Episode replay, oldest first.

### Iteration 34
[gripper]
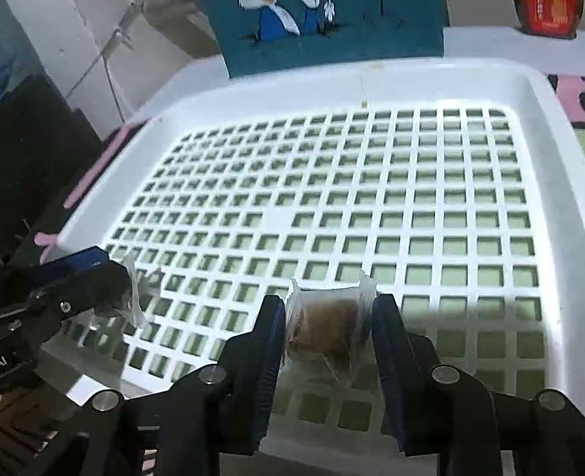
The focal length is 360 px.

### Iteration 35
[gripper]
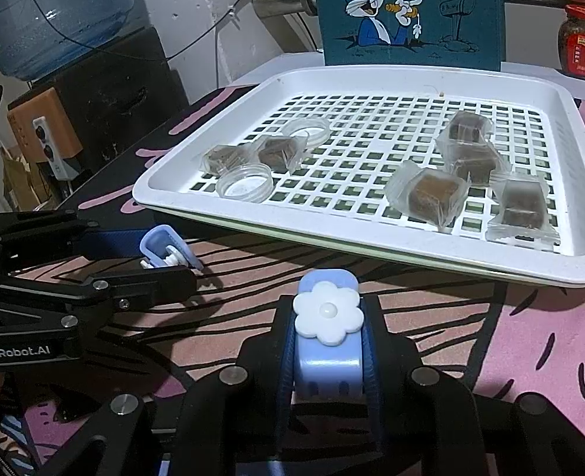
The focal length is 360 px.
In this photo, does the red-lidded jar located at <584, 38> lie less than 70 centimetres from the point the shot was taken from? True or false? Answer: True.
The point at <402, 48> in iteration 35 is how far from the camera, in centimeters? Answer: 43.3 centimetres.
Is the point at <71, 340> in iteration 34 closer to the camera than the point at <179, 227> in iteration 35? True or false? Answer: True.
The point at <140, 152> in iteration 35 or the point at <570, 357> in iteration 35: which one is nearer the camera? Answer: The point at <570, 357> in iteration 35.
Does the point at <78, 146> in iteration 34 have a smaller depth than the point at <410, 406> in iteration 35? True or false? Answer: False.
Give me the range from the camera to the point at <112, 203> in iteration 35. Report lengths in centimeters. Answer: 32.5 centimetres.
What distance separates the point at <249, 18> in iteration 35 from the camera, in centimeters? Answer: 57.9 centimetres.
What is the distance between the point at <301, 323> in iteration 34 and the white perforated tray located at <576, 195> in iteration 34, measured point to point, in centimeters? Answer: 12.4 centimetres.
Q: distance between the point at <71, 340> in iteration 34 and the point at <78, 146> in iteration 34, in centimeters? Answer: 43.2 centimetres.
